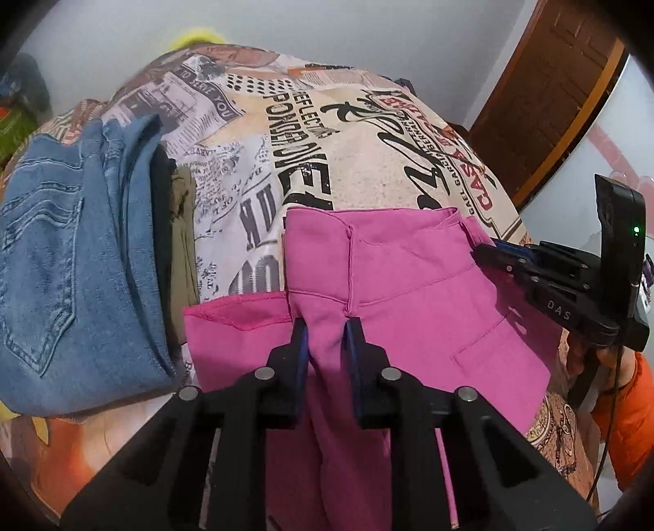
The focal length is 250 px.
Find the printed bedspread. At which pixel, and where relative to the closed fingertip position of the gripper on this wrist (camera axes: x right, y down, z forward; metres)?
(368,163), offset (0.035, -0.121, 0.074)

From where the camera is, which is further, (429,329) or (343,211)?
(343,211)

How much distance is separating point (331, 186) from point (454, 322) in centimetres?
12.8

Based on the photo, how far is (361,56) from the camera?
3.508 feet

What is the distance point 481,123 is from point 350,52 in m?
1.289

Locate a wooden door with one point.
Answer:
[564, 82]

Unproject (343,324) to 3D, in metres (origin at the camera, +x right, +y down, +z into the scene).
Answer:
(0.007, 0.029, 0.117)

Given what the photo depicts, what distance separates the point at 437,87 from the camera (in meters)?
1.373

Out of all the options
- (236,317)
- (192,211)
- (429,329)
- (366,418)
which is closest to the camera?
(366,418)

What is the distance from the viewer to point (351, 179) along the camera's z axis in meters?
0.189

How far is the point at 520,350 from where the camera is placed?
0.472 ft

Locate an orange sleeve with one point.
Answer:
(630, 409)

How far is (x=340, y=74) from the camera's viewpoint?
0.383 m

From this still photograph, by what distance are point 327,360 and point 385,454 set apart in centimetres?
5.2

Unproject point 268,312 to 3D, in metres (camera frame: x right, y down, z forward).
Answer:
(-0.029, 0.024, 0.117)

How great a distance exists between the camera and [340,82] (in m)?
0.367

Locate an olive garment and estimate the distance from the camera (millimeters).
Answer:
(184, 245), 179 millimeters

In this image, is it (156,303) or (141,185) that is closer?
(156,303)

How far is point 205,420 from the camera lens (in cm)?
5.6

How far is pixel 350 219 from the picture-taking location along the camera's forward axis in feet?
0.542

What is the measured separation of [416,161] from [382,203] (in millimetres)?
92
